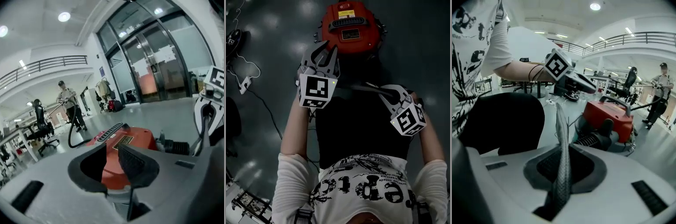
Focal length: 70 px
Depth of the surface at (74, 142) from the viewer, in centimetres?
approximately 123 cm
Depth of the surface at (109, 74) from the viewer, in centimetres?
approximately 288 cm
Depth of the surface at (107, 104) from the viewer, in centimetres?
approximately 324 cm
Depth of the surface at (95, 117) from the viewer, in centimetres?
approximately 321 cm
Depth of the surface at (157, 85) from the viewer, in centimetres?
approximately 183 cm
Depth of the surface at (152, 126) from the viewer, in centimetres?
approximately 89 cm
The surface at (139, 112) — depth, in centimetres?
approximately 164 cm
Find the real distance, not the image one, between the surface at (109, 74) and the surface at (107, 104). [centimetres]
approximately 148 cm
